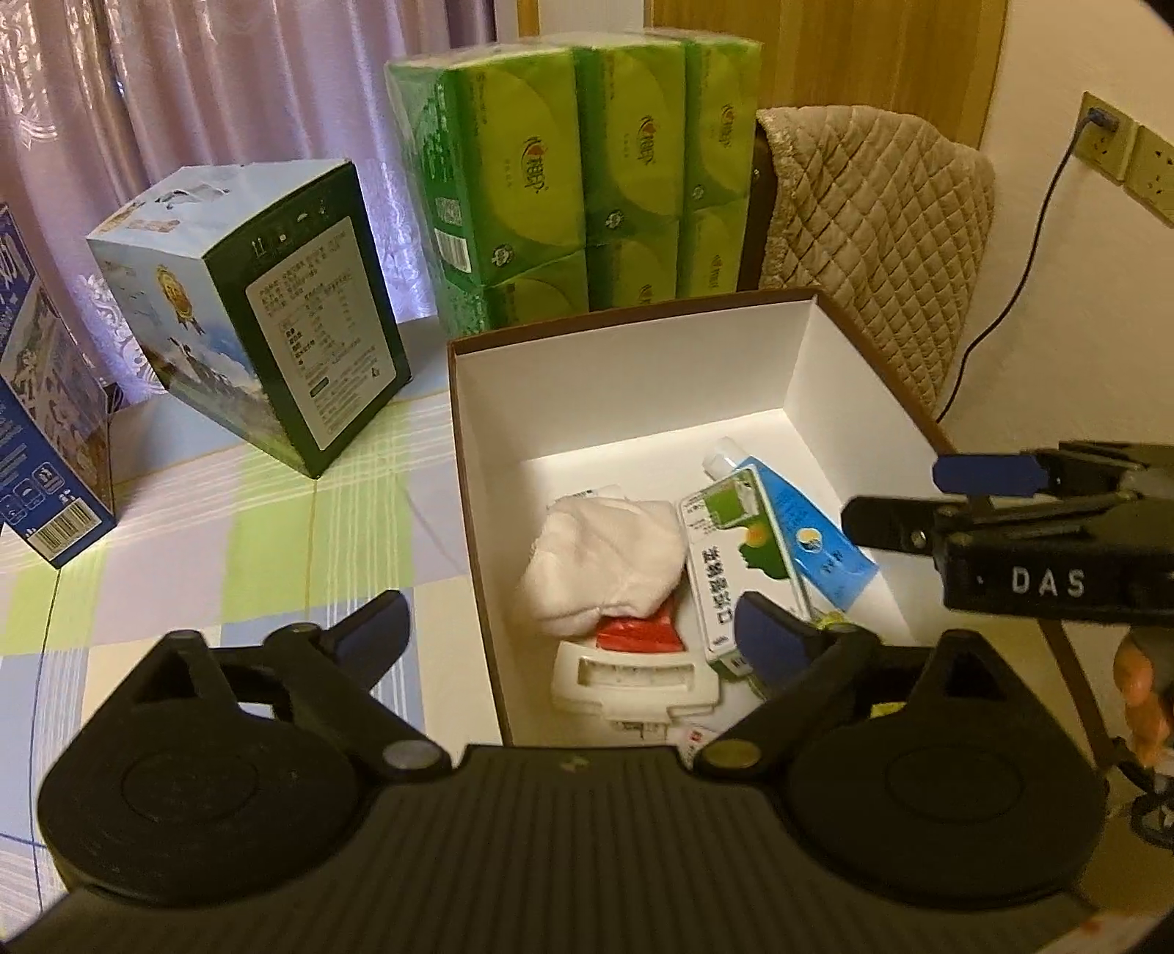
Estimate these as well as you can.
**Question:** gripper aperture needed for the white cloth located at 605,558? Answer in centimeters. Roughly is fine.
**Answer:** Best guess: 8 centimeters.

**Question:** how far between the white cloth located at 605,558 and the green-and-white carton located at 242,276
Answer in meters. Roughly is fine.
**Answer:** ~0.26 meters

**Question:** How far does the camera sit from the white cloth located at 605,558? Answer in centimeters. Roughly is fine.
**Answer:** About 28 centimeters.

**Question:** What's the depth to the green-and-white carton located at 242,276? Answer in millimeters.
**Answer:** Around 261 millimeters.

